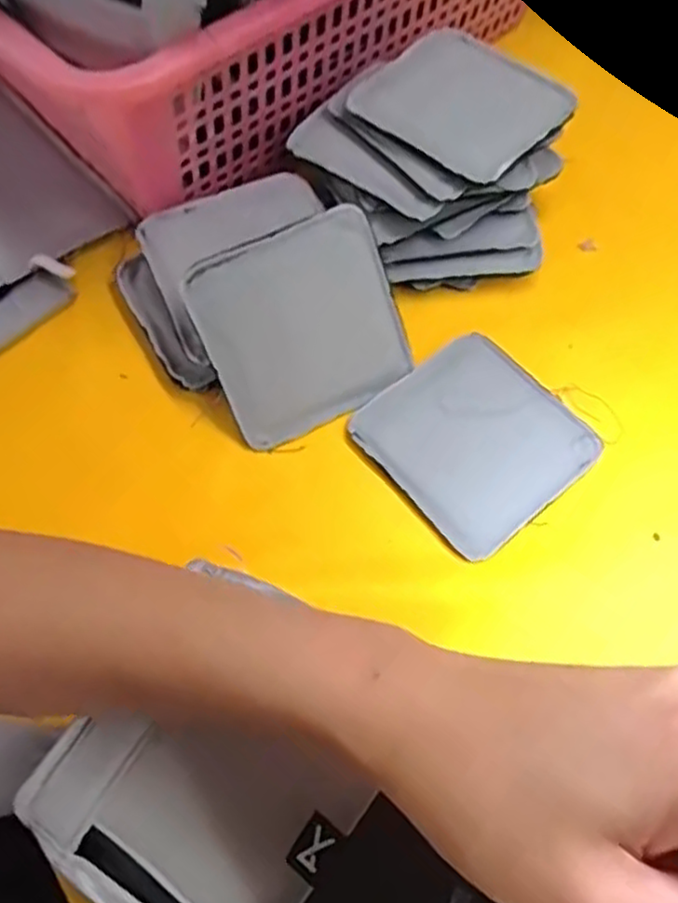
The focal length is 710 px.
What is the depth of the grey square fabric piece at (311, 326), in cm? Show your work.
Endpoints: (211, 366), (390, 286)
True size ≈ 12.8 cm
Apparent size = sqrt((390 - 211)^2 + (366 - 286)^2) = 196 px
Depth = focal length * true size / apparent size = 710 * 12.8 / 196 = 46.4 cm
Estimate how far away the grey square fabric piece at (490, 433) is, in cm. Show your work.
Endpoints: (412, 370), (542, 511)
True size ≈ 12.9 cm
Apparent size = sqrt((542 - 412)^2 + (511 - 370)^2) = 192 px
Depth = focal length * true size / apparent size = 710 * 12.9 / 192 = 47.7 cm
